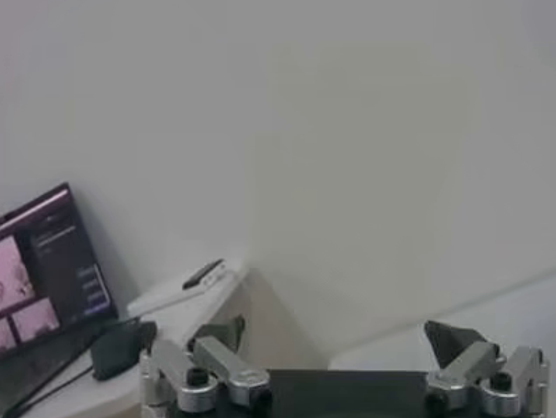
Question: Find the distance between the point at (2,188) and the camera.
Answer: 0.868 m

Question: Please tell me the depth of the point at (525,49) as seen from the camera.
Answer: 0.589 m

Question: Please compare the point at (265,310) and the point at (436,124) and say which is nearer to the camera.
Answer: The point at (436,124)

Question: How far away from the viewer does the point at (353,320) sit?
Answer: 0.742 m

